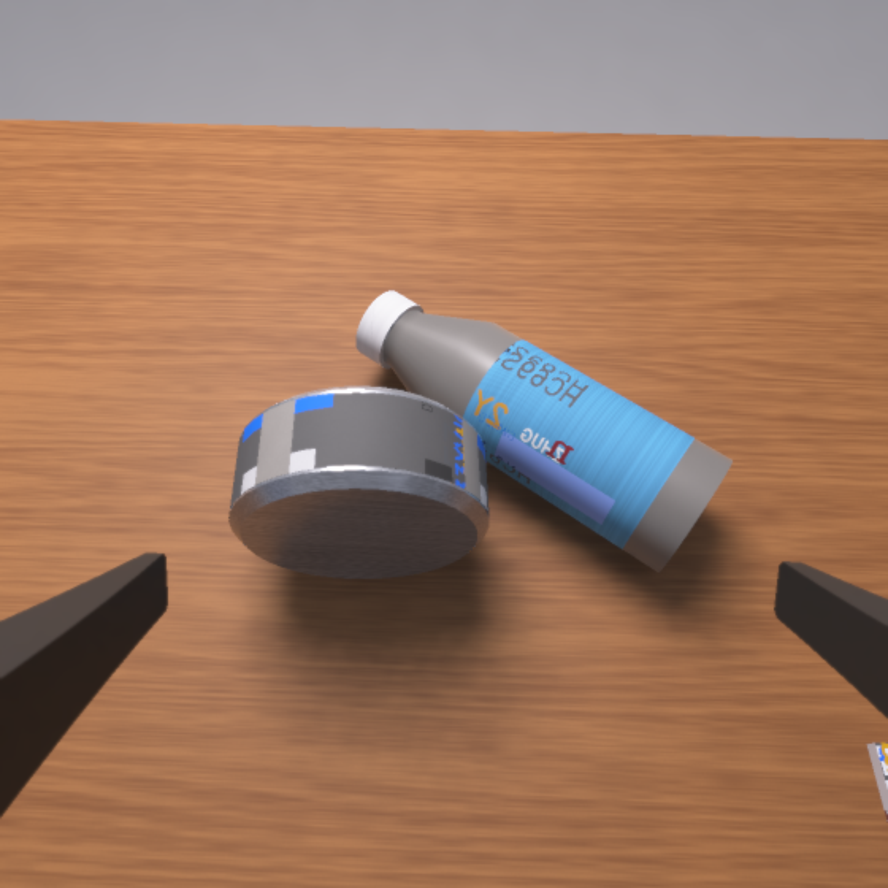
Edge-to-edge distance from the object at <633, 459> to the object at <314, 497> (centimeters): 1
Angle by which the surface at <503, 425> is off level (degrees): 51
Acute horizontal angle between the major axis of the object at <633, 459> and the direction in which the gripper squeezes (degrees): 37
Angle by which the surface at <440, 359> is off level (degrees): 35
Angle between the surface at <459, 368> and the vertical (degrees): 62
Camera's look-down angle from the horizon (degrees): 60
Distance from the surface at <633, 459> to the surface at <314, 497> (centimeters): 11
